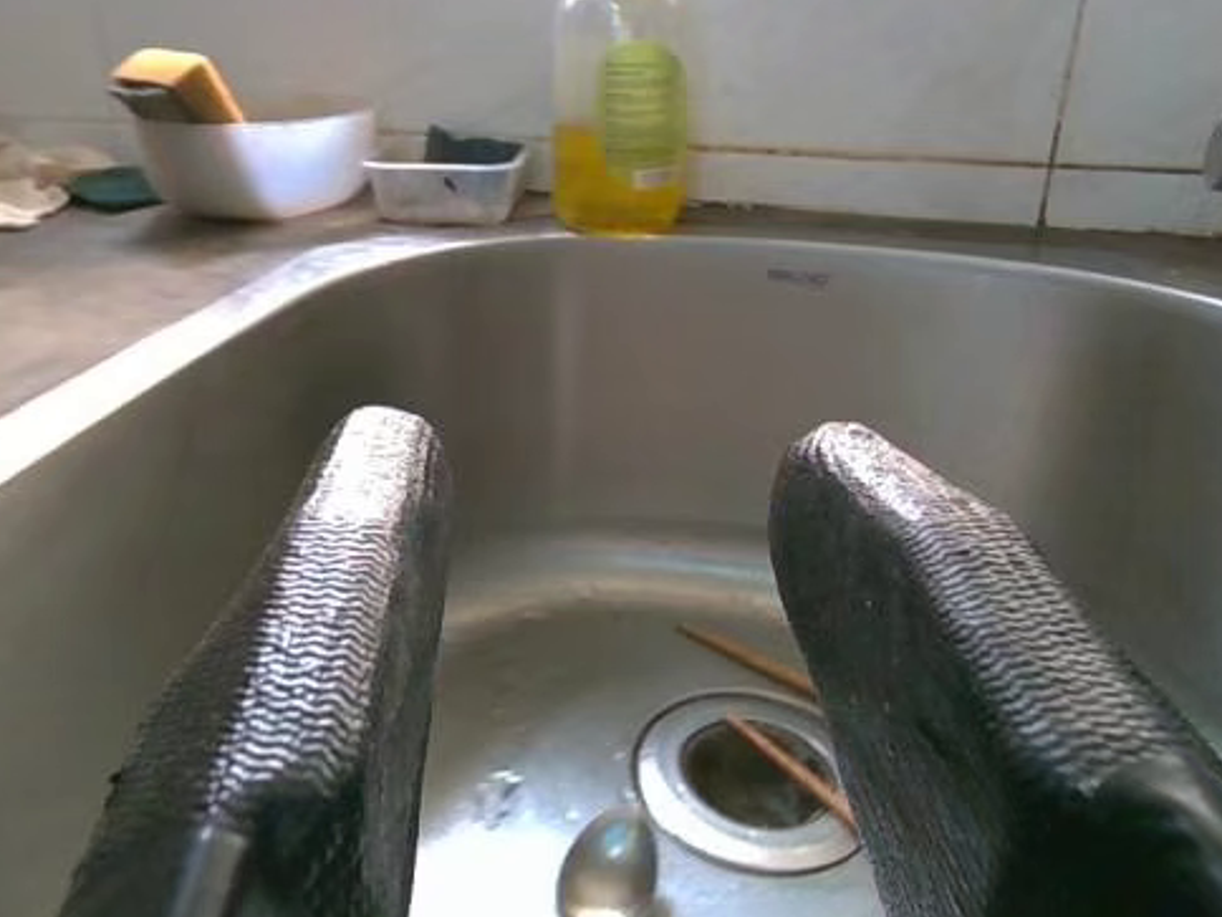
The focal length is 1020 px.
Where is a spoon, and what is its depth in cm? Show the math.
Position in the image: (607, 875)
Opposite edges: (556, 885), (655, 885)
Span in pixels = 655 - 556 = 99 px
Real span ≈ 3.6 cm
Depth = focal length · real span / span in pixels = 1020 · 3.6 / 99 = 37.1 cm
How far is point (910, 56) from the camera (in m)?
0.514
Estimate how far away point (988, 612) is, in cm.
6.7
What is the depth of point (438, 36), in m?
0.577
